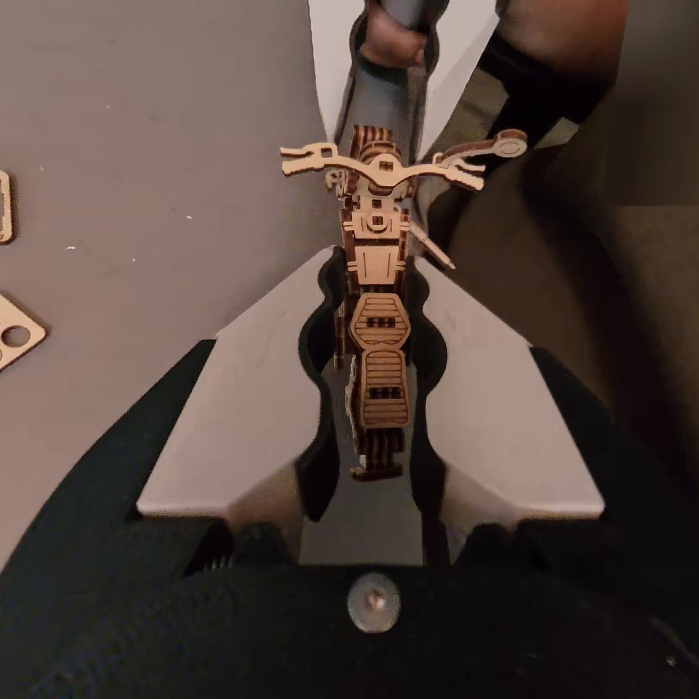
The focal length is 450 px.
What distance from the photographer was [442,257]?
0.17 metres

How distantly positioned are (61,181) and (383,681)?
0.19 m

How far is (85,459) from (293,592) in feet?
0.14

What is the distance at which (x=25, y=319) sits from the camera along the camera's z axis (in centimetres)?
15.1

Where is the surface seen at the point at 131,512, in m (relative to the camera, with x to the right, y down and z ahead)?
(-0.030, 0.022, 0.069)

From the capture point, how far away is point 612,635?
0.05 m

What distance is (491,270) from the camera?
244 millimetres

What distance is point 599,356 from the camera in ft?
0.66

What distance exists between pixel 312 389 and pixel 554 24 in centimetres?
34.5

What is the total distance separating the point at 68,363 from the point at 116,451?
0.10m

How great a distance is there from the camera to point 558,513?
0.06m

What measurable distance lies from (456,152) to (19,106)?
169mm

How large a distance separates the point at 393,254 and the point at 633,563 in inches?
3.90

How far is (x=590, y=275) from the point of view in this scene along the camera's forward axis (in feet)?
0.70

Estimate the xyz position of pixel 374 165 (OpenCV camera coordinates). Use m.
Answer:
(0.008, -0.056, 0.127)

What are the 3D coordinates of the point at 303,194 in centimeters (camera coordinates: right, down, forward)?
(-2.1, -7.8, 21.6)

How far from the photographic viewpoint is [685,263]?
6.42 inches

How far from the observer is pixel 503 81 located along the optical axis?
0.33 metres
